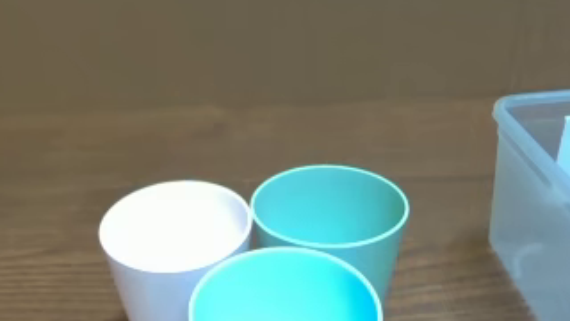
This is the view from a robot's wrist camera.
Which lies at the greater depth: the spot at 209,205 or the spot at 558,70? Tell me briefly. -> That's the spot at 558,70.
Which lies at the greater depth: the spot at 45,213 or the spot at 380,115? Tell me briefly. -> That's the spot at 380,115.
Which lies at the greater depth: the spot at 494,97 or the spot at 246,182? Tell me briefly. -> That's the spot at 494,97.
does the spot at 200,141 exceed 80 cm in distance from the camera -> no
